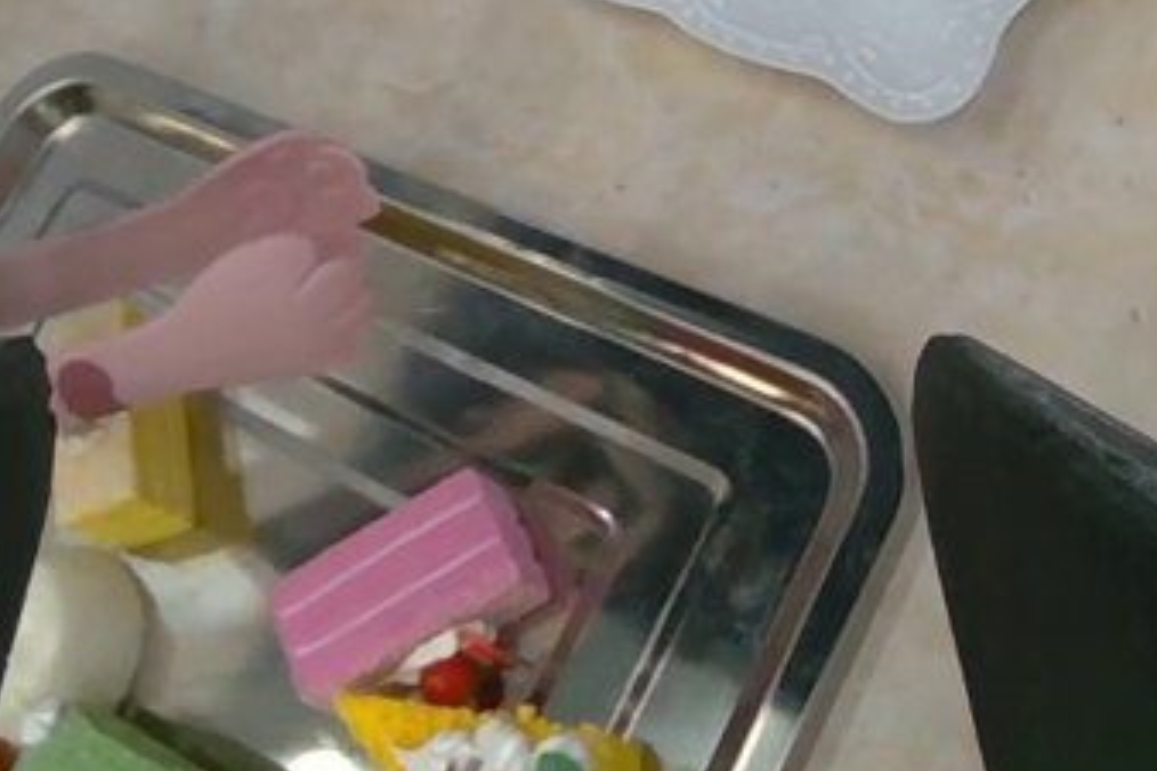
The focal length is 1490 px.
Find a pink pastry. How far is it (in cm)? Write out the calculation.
Pixel: (433, 570)
Endpoints: (282, 636), (526, 528)
Span in pixels = sqrt((526 - 282)^2 + (636 - 528)^2) = 267 px
Real span: about 6.9 cm
Depth = focal length * real span / span in pixels = 1490 * 6.9 / 267 = 38.5 cm
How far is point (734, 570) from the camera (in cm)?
37.1
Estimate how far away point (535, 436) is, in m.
0.409
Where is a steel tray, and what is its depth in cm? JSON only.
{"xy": [686, 430], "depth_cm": 39.3}
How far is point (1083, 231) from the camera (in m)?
0.379
